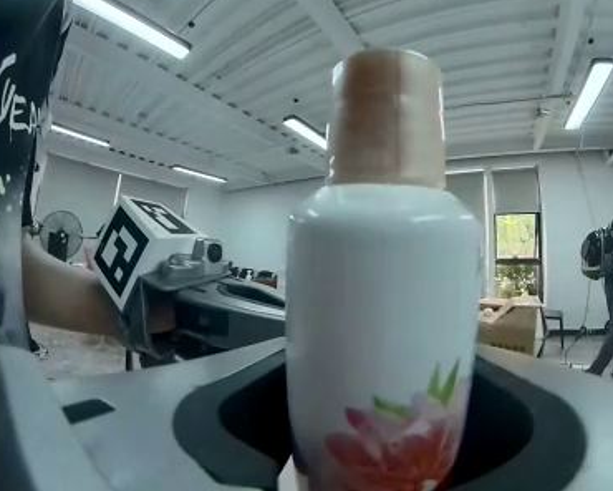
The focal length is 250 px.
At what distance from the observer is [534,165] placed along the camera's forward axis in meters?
2.645

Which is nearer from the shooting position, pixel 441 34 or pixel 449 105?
pixel 441 34

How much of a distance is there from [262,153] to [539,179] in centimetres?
488.4

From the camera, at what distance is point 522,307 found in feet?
5.989

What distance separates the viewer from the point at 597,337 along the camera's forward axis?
5.695ft

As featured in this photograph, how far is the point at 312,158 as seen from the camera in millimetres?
4339

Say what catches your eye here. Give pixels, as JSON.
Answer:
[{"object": "bottle", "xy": [383, 367]}]

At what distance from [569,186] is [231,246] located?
6.312 meters

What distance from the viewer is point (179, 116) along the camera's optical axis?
11.780 ft

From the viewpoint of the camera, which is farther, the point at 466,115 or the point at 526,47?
the point at 466,115

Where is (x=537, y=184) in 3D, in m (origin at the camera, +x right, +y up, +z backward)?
(3.410, 0.874, -2.659)

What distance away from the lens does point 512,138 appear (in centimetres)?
266.5

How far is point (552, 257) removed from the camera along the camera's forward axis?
2473 millimetres

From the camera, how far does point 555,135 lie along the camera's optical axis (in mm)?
2203

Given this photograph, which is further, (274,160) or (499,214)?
(274,160)

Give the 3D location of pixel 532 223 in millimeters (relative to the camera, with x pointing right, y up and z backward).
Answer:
(3315, 276, -2746)

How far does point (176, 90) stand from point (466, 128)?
3.859 meters

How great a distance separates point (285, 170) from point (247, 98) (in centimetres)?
202.1
